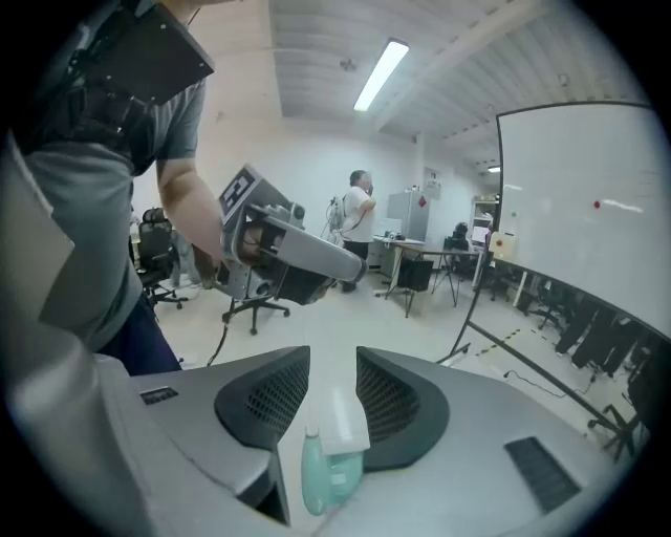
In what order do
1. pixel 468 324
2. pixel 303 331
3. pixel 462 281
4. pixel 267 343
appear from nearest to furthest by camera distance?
pixel 468 324 < pixel 267 343 < pixel 303 331 < pixel 462 281

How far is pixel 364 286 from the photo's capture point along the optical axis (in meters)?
2.479

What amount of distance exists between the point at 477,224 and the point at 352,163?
356.9cm

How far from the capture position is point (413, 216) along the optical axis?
97.37 inches

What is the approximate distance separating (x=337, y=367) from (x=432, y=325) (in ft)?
3.815

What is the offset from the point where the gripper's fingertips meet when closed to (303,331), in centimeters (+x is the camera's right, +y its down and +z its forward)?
(-25.9, 58.2, 129.9)

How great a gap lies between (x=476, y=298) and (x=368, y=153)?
2.926m

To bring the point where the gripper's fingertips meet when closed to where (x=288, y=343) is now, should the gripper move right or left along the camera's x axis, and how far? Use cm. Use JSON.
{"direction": "left", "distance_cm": 36.1}

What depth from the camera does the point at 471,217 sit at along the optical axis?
3.279 metres

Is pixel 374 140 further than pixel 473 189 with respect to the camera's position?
No

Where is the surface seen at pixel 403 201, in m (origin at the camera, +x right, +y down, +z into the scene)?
(1.238, -1.083, 2.531)

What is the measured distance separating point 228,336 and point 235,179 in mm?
1542

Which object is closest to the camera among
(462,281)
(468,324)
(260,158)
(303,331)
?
(468,324)

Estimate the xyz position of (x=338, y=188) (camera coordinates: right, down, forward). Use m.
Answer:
(0.108, -1.346, 2.662)

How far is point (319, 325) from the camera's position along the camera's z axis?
1.510 meters

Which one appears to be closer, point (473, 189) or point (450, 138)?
point (450, 138)

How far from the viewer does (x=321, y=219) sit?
2.743 m

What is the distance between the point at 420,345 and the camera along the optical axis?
1232mm

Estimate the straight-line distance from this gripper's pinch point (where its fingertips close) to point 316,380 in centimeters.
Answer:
109.9

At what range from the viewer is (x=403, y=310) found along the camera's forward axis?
5.950 ft

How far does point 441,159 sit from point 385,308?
11.402 ft

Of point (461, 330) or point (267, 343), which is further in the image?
point (267, 343)

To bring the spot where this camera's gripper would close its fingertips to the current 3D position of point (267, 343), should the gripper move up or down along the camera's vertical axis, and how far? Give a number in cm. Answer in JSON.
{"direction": "down", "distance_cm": 62.6}

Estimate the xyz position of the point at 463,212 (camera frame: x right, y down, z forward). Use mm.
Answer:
(3314, -1298, 3215)

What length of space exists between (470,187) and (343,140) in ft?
11.259

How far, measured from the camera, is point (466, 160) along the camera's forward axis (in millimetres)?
2869

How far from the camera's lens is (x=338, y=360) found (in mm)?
1106
